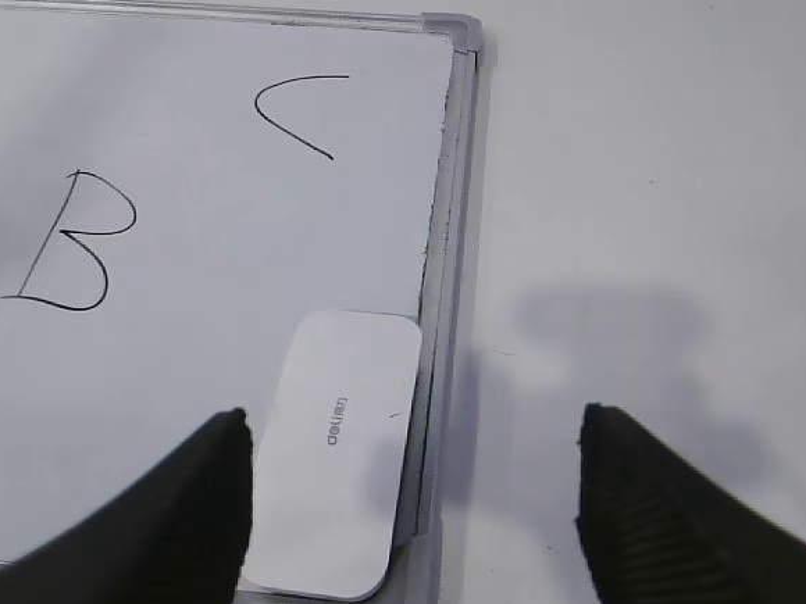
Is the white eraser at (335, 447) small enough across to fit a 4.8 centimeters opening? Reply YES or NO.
NO
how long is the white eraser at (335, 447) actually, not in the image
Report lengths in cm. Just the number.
13.2
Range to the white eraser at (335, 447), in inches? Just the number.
11.2
